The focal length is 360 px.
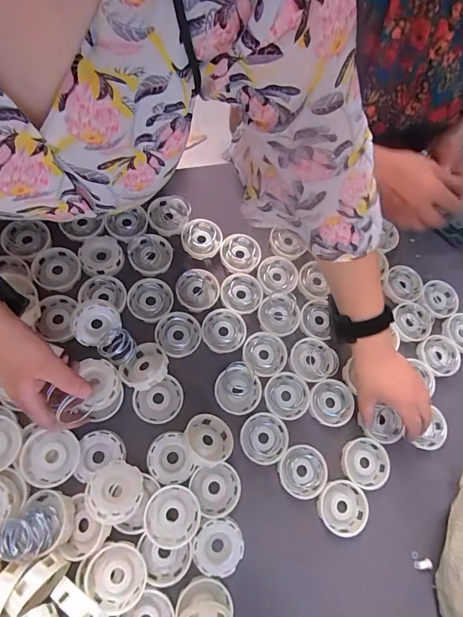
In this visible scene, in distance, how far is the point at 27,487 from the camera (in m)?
0.404

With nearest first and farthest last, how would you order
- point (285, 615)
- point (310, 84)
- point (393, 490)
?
point (310, 84)
point (285, 615)
point (393, 490)

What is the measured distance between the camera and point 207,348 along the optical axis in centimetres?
49.9

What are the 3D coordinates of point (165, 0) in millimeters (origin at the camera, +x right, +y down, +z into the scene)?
(-38, -177, 209)

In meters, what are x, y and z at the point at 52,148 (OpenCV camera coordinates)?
(-0.127, -0.114, 0.259)

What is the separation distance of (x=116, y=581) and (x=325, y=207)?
17.52 inches

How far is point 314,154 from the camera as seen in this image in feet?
1.047

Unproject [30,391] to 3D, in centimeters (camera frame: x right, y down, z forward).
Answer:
(-18.4, 7.7, 33.5)

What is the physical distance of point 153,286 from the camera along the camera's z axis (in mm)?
515

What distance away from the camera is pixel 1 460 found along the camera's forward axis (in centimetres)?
39.6

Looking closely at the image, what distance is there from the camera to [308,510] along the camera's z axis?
465 mm

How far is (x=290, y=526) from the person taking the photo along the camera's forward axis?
46.0 cm

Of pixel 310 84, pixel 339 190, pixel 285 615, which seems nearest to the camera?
pixel 310 84

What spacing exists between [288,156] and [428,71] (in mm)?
366

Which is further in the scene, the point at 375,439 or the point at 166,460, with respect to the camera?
the point at 375,439

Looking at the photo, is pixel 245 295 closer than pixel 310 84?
No

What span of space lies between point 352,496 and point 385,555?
8.0 centimetres

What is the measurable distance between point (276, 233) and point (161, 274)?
190mm

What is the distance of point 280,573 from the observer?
17.33 inches

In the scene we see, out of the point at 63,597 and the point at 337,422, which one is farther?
the point at 337,422

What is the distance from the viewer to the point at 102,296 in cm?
50.3

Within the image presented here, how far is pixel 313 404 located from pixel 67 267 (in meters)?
0.387

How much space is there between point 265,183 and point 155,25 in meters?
0.189
